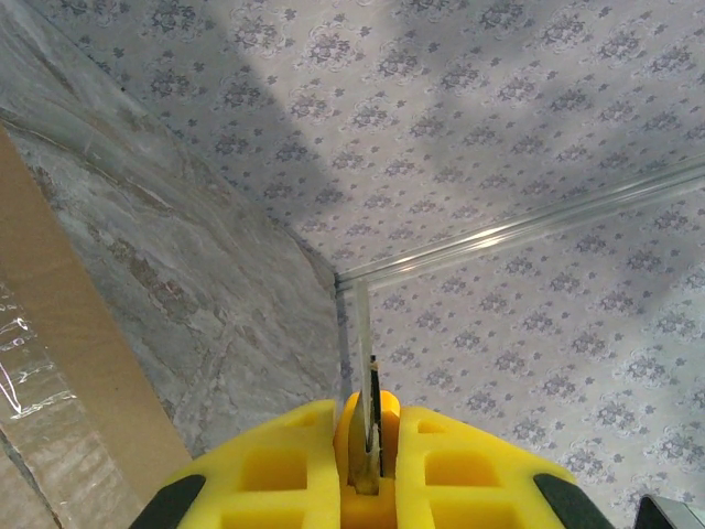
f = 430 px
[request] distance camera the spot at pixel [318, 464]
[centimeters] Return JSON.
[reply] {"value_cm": 6.6}
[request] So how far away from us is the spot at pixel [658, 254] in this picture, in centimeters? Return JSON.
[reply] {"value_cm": 72.7}
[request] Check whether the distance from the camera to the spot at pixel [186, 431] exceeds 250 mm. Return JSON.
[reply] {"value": true}
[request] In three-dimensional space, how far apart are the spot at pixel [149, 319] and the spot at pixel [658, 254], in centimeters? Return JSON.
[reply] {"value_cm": 78.2}
